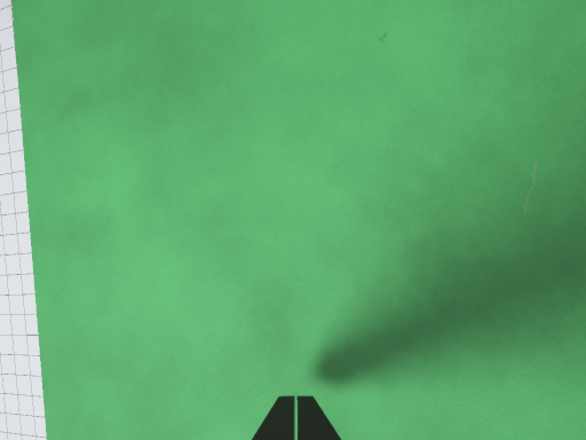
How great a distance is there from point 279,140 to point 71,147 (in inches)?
4.00

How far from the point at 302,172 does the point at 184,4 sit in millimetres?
85

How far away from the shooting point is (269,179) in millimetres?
142

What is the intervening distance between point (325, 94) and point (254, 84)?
28 mm

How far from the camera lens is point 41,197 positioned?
0.588ft

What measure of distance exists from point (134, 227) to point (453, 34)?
141 mm

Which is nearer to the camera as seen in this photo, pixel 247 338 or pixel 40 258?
pixel 247 338

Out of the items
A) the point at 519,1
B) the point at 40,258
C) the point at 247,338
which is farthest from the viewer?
the point at 40,258

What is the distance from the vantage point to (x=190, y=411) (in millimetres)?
156

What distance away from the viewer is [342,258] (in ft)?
0.440

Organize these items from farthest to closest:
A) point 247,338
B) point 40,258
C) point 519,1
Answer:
point 40,258 > point 247,338 > point 519,1

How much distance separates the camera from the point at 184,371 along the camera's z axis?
15.7 cm

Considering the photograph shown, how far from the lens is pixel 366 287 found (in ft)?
0.432

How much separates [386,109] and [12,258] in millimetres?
191

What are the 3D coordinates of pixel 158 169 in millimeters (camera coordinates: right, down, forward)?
(-56, -21, 158)

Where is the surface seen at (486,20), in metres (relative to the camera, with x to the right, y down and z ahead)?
(0.060, -0.062, 0.117)

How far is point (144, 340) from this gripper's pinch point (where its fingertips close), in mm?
73

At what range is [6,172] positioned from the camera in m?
0.188

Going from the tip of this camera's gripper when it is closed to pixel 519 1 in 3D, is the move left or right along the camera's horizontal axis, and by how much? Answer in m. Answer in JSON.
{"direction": "right", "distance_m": 0.068}

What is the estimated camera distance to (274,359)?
0.471 feet

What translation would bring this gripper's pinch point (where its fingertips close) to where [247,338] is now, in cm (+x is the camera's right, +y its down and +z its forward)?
(-1.9, -1.7, 1.7)

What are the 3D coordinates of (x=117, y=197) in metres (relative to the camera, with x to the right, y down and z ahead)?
(-0.077, -0.010, 0.165)

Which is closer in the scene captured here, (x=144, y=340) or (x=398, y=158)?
(x=398, y=158)

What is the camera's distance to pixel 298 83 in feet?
0.451

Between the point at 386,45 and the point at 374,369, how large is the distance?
111 mm

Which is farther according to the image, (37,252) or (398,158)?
(37,252)
